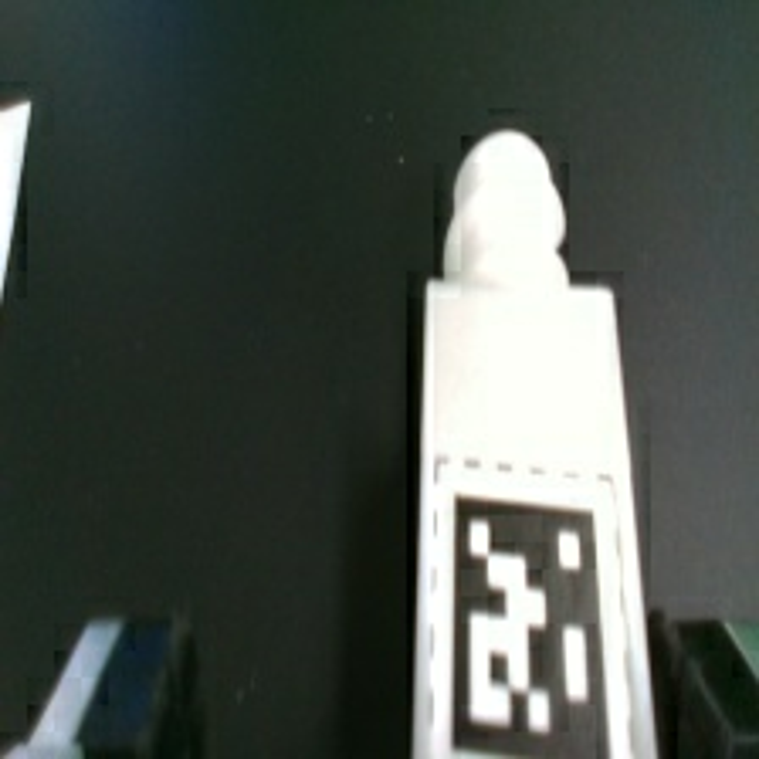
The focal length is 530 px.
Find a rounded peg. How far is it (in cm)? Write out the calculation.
Location: (509, 211)
Endpoints: (455, 213), (564, 213)
Size in pixels = 564 - 455 = 109 px
True size ≈ 2.1 cm
Depth = focal length × true size / size in pixels = 530 × 2.1 / 109 = 10.2 cm
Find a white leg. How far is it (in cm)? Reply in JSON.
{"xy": [526, 476], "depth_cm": 7.8}
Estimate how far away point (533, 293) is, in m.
0.089
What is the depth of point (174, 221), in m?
0.138
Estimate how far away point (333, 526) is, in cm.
11.0
